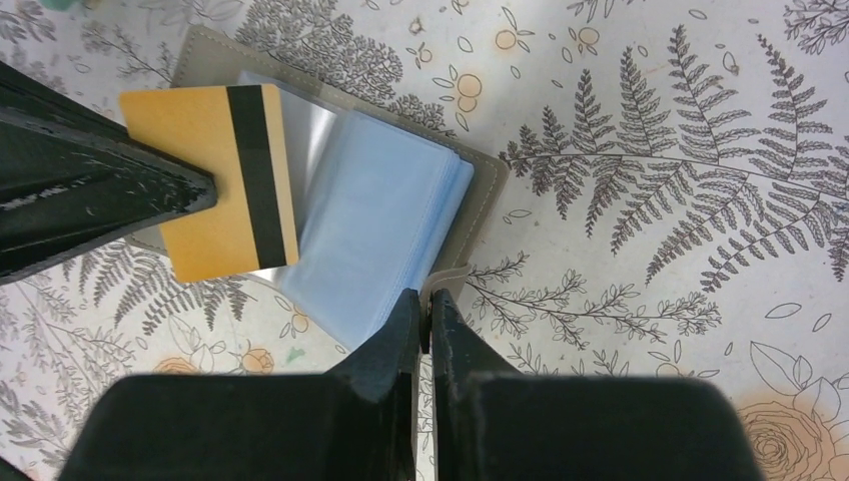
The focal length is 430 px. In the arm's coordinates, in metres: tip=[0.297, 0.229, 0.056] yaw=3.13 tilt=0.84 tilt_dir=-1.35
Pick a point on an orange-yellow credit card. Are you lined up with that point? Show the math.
Orange-yellow credit card: at (226, 226)
Spot straight below the gripper: (453, 279)
Error right in the image ≈ -0.092 m
Error up in the image ≈ 0.025 m
Image right, in the arm's axes = (cos(yaw), sin(yaw)) = (cos(3.13), sin(3.13)) = (-1.000, 0.012)
Image up, in the arm's axes = (-sin(yaw), cos(yaw)) = (-0.012, -1.000)
Move = error right × image right + error up × image up = -0.092 × (-1.000, 0.012) + 0.025 × (-0.012, -1.000) = (0.092, -0.026) m
Target = tip + move = (0.297, 0.229) + (0.092, -0.026) = (0.389, 0.203) m
Distance to move = √(0.092² + (-0.026)²) = 0.096 m
Lined up (within 0.02 m)? 0.096 ≥ 0.02, so no
